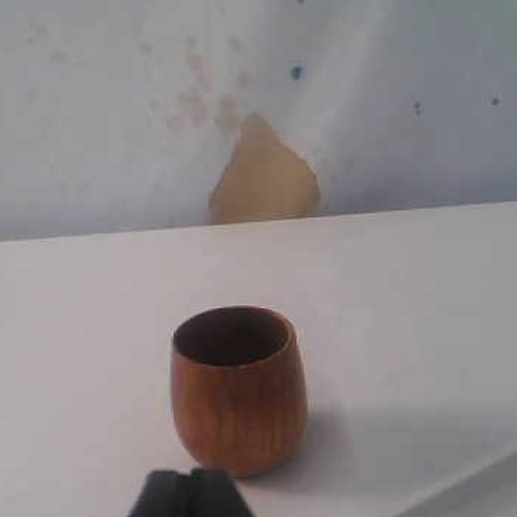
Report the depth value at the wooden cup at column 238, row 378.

0.358 m

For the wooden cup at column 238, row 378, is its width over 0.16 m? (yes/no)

No

